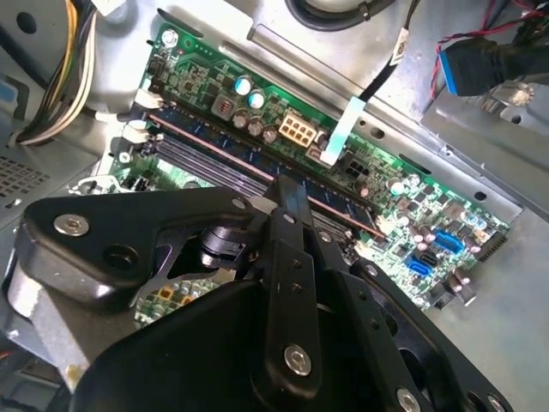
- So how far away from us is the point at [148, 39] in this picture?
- Approx. 0.181 meters.
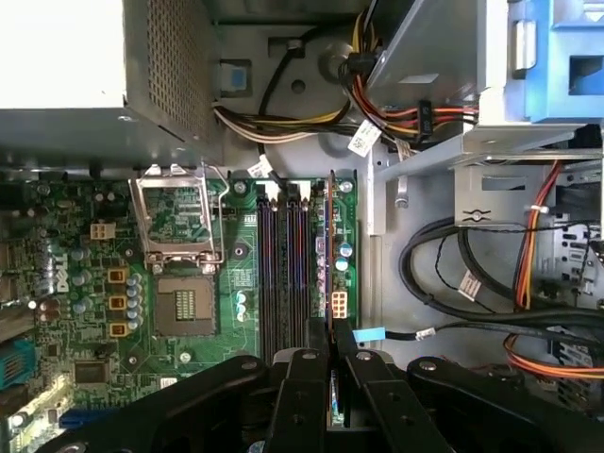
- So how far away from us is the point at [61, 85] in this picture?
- Approx. 0.110 meters.
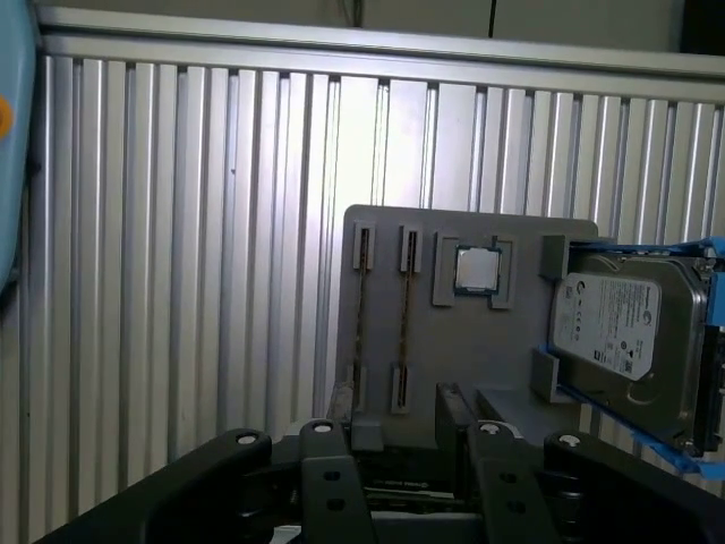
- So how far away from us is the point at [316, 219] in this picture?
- Approx. 0.356 meters.
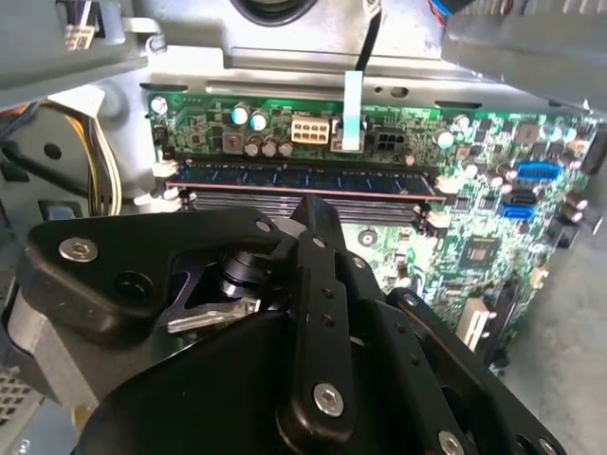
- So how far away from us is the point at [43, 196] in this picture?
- Approx. 0.233 meters.
